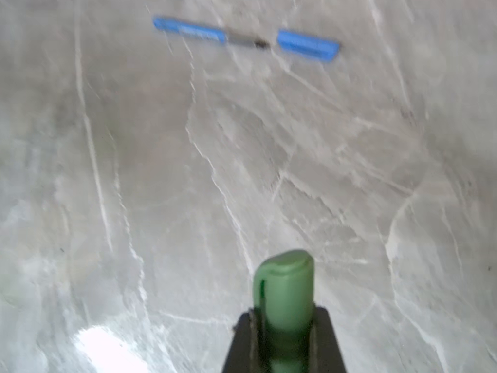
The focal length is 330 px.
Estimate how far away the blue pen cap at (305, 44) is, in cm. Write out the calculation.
Actual span ≈ 5.7 cm
Opposite edges: (277, 38), (337, 52)
Span in pixels = sqrt((337 - 277)^2 + (52 - 38)^2) = 62 px
Depth = focal length * actual span / span in pixels = 330 * 5.7 / 62 = 30.3 cm
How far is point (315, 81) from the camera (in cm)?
29.8
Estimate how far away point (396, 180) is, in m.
0.26
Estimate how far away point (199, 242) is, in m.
0.27
